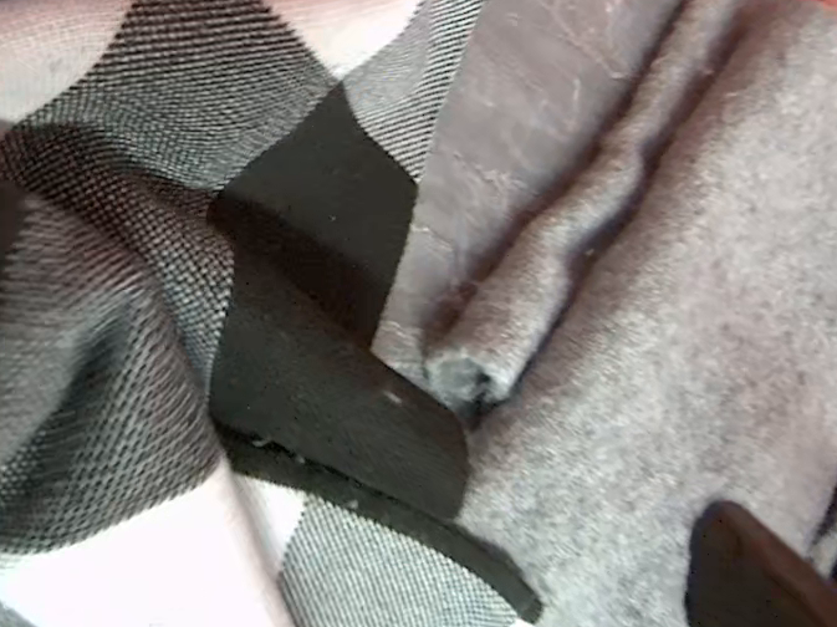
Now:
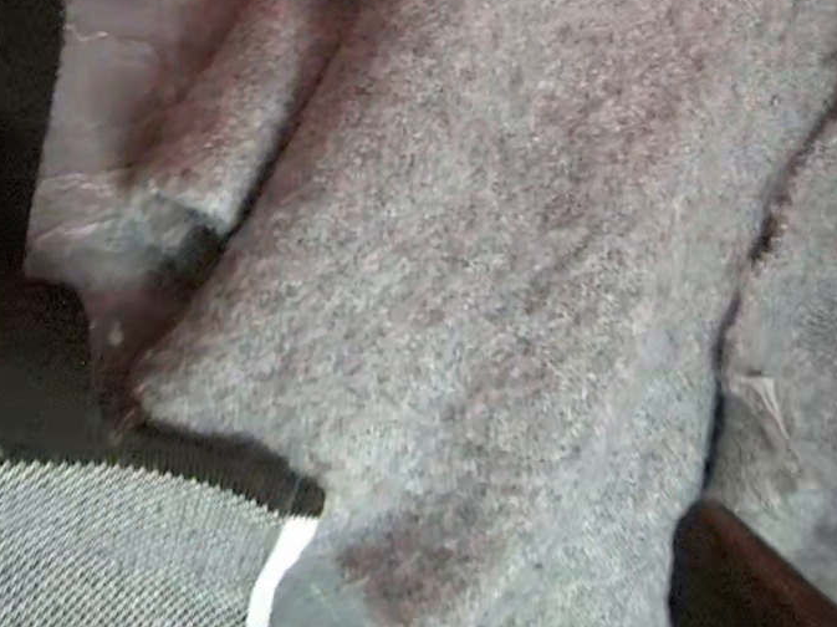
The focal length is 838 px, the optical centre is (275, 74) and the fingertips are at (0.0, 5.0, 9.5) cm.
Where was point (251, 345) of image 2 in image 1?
[519, 486]
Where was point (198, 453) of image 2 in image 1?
[473, 551]
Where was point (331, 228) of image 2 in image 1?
[582, 421]
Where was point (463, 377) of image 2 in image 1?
[637, 558]
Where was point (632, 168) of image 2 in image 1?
[759, 444]
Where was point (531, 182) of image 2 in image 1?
[696, 431]
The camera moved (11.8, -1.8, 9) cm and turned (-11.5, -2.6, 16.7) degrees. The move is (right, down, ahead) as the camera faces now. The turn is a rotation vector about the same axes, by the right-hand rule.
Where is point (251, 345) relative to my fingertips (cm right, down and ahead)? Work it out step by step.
Same point in image 1: (519, 486)
Lens distortion: small
Corrected for the turn = (519, 486) rotated by (11.5, 2.6, -16.7) degrees = (623, 215)
Parallax in x = 623 − 251 = 372 px
Pixels from centre = 623 − 275 = 348 px
Depth = (focal length × move right − pixels from centre × move ahead) ÷ parallax = (838 × 11.8 − 348 × 9) ÷ 372 = (9888.4 − 3132) ÷ 372 = 6756.4 ÷ 372 = 18.2 cm
Right of the camera ≈ -0.5 cm
Down from the camera ≈ 5.5 cm
From the fingertips = (right, down, depth) − fingertips = (-0.5, 5.5, 18.2) − (0.0, 5.0, 9.5) = (-0.5, 0.5, 8.7) cm
Would closing now pinch that exact spot? no
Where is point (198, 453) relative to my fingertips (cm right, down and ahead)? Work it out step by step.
Same point in image 1: (473, 551)
Lens distortion: small
Corrected for the turn = (473, 551) rotated by (11.5, 2.6, -16.7) degrees = (593, 281)
Parallax in x = 593 − 198 = 395 px
Pixels from centre = 593 − 275 = 318 px
Depth = (focal length × move right − pixels from centre × move ahead) ÷ parallax = (838 × 11.8 − 318 × 9) ÷ 395 = (9888.4 − 2862) ÷ 395 = 7026.4 ÷ 395 = 17.8 cm
Right of the camera ≈ -1.6 cm
Down from the camera ≈ 7.5 cm
From the fingertips = (right, down, depth) − fingertips = (-1.6, 7.5, 17.8) − (0.0, 5.0, 9.5) = (-1.6, 2.5, 8.3) cm
Would closing now pinch that exact spot? no
